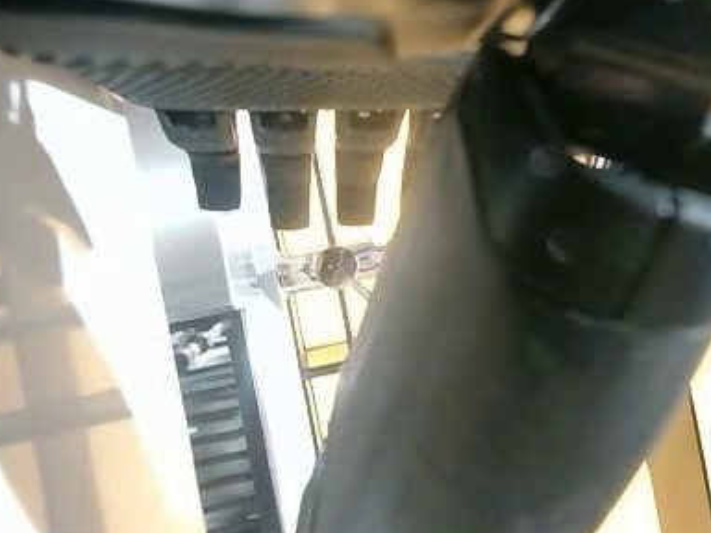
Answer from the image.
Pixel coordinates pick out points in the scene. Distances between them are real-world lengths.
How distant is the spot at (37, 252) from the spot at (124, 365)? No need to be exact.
3 cm.
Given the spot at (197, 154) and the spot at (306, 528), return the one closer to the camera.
The spot at (306, 528).
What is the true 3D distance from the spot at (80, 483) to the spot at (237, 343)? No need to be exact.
43 cm.
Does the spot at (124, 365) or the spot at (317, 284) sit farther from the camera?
The spot at (317, 284).
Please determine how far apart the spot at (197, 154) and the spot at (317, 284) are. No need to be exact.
42 cm.
